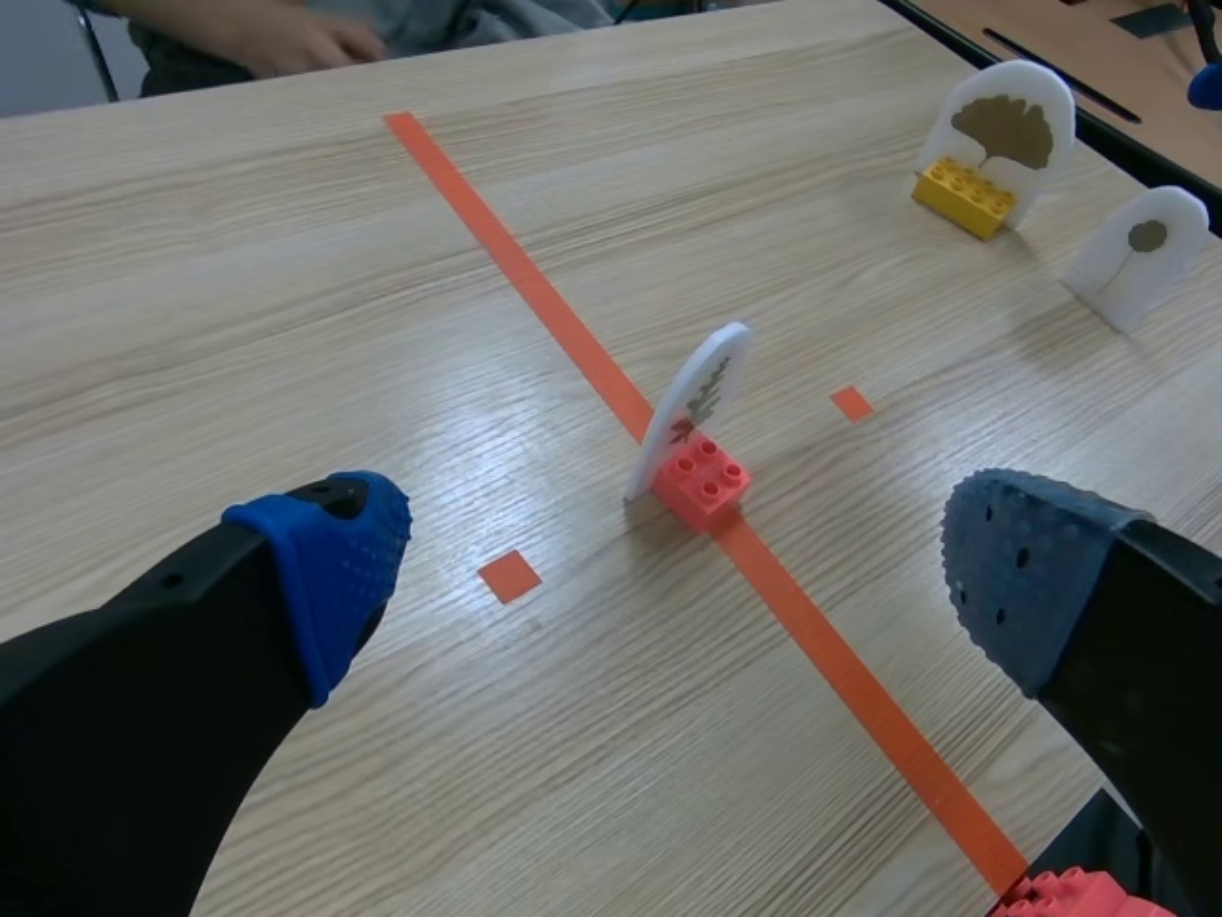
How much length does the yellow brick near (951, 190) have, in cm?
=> Around 6.5 cm.
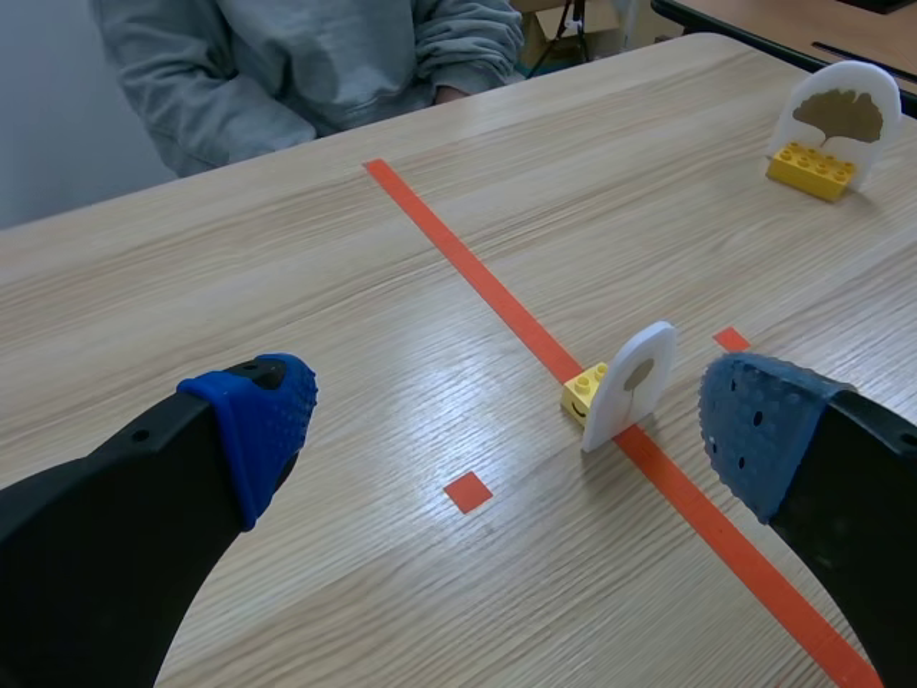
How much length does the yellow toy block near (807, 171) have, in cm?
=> Around 6.4 cm.
